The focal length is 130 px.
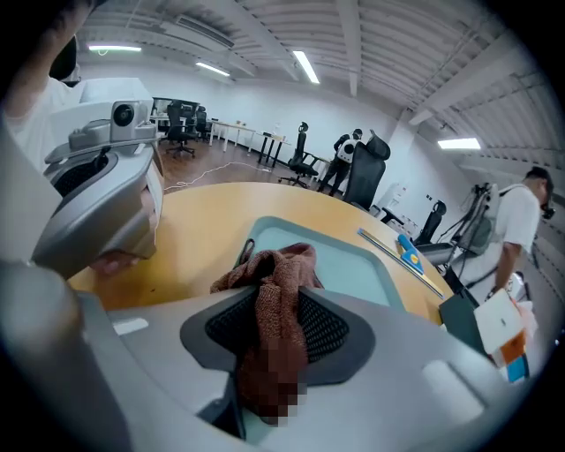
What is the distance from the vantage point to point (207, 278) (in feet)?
0.369

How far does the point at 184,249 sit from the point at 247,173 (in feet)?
8.643

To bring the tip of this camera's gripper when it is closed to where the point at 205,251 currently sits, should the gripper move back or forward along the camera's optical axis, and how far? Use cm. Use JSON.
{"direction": "forward", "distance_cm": 2.8}

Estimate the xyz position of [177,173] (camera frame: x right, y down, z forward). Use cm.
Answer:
(-165.5, -75.5, 175.5)

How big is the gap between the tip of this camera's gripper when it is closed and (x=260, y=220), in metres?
0.098

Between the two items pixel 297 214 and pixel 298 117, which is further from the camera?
pixel 298 117

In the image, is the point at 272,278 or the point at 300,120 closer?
the point at 272,278

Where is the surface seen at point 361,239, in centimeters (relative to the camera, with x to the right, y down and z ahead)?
(19.1, 4.5, 28.2)

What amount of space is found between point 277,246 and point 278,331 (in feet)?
0.368

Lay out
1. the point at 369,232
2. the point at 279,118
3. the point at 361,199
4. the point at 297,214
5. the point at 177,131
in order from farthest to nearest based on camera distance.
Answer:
the point at 279,118 > the point at 177,131 > the point at 361,199 > the point at 369,232 > the point at 297,214

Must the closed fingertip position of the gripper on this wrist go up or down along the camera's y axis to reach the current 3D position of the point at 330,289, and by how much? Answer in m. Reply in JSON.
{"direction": "down", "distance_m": 0.032}

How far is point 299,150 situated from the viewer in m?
2.127

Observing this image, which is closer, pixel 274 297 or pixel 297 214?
pixel 274 297

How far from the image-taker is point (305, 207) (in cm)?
31.2

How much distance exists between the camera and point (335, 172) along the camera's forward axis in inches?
100.02

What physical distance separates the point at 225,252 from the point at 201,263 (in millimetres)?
30

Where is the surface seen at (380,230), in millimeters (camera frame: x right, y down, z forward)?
(326, 34, 375)

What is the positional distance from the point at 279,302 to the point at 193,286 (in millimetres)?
79

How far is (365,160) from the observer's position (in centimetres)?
87.8

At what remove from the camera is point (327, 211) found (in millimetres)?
337

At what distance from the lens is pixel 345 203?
0.465 metres

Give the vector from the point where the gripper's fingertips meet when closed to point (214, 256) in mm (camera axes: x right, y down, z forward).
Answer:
(-64, -14, 28)

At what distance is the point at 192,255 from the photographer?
0.124 meters

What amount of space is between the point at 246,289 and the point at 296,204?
238mm

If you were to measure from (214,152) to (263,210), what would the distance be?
3.723m

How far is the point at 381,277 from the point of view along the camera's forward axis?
0.610 feet

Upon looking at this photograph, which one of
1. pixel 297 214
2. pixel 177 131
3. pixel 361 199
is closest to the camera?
pixel 297 214
